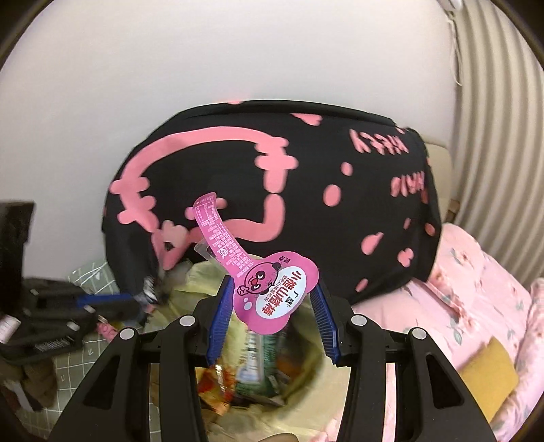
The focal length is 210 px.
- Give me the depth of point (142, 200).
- ~11.2 in
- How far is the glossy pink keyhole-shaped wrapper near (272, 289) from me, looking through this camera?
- ~4.5 in
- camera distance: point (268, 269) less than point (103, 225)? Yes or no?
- Yes
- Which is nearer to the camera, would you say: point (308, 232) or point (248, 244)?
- Point (248, 244)
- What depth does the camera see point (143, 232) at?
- ~11.4 in
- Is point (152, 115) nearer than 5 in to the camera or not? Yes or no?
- No
